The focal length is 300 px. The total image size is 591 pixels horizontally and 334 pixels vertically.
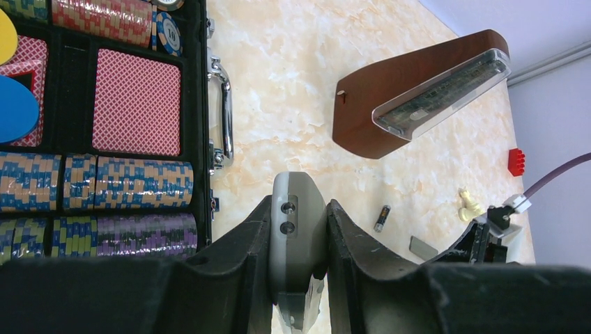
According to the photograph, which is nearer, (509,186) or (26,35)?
(26,35)

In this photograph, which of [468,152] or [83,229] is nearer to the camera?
[83,229]

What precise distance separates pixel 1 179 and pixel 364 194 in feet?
1.185

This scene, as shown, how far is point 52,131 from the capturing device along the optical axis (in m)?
0.220

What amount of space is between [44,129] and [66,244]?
0.091m

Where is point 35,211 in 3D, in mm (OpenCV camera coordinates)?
(-173, 29, 194)

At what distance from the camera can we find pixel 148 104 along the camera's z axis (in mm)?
261

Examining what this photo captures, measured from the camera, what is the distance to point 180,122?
278 mm

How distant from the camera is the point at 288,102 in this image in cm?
38.1

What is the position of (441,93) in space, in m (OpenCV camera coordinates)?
(0.152, -0.079, 0.322)

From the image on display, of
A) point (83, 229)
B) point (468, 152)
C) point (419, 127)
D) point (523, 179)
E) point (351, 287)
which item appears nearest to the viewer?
point (351, 287)

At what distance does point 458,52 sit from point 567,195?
663 millimetres

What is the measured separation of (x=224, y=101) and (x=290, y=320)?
0.254m

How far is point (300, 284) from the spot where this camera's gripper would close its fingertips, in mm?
52

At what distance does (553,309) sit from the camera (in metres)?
0.031

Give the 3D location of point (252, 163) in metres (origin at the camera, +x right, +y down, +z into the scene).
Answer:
(-0.053, -0.004, 0.332)

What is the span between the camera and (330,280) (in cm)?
10.9

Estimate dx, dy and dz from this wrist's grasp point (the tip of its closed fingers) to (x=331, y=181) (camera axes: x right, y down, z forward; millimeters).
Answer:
(40, -1, 242)

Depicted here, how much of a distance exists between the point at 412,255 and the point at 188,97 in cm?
37.8

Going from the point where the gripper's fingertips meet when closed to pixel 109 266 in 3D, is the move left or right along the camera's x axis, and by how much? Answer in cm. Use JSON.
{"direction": "left", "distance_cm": 2.2}

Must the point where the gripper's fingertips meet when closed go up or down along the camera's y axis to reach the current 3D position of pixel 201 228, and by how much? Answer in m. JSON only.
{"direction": "down", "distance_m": 0.031}

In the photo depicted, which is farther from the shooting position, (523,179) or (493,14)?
(523,179)

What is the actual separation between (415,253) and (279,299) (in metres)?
0.400

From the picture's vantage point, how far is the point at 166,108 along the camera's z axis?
270 mm

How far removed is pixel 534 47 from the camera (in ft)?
2.561

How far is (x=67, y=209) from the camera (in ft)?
0.671

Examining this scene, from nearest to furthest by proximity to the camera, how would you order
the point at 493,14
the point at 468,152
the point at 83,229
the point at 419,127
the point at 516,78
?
the point at 83,229, the point at 419,127, the point at 468,152, the point at 493,14, the point at 516,78
